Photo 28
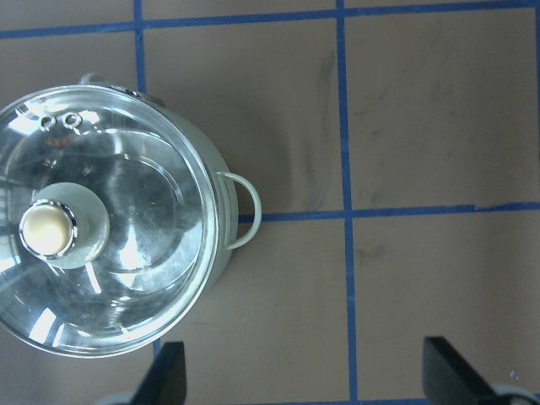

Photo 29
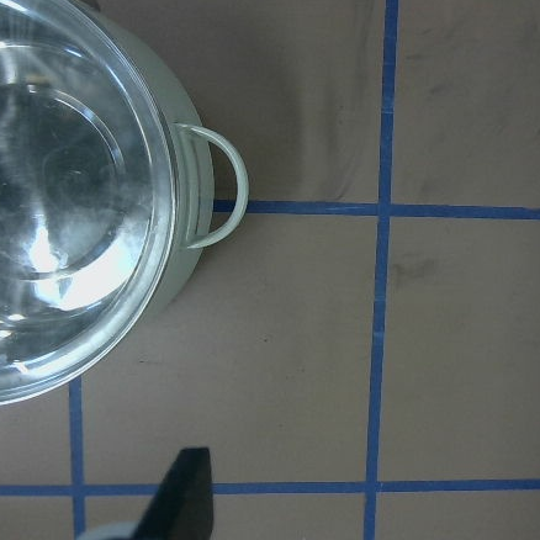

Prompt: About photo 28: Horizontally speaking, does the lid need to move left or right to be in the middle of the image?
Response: Right.

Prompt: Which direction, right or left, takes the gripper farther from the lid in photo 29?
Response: Right.

